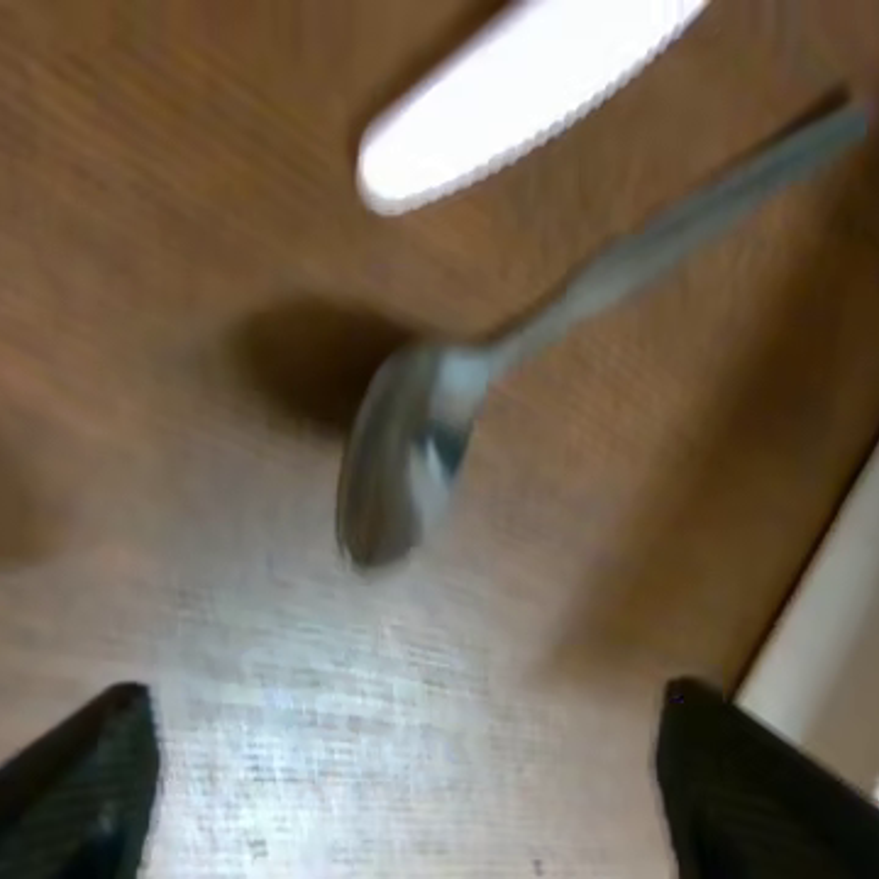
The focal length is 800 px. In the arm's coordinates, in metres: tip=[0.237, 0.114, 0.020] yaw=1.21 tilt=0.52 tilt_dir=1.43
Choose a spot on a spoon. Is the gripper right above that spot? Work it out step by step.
Spoon: pixel (406, 465)
Where the gripper would land: (293, 583)
Offset right in the image: about 0.011 m
Offset up in the image: about 0.024 m
Image right, in the arm's axes = (cos(yaw), sin(yaw)) = (cos(1.21), sin(1.21)) = (0.353, 0.936)
Image up, in the arm's axes = (-sin(yaw), cos(yaw)) = (-0.936, 0.353)
Move = offset right * image right + offset up * image up = 0.011 * (0.353, 0.936) + 0.024 * (-0.936, 0.353) = (-0.019, 0.019) m
Target = tip + move = (0.237, 0.114) + (-0.019, 0.019) = (0.218, 0.133) m
Length of the move = sqrt((-0.019)^2 + 0.019^2) = 0.027 m
Lined up (within 0.02 m)? 0.027 >= 0.02, so no
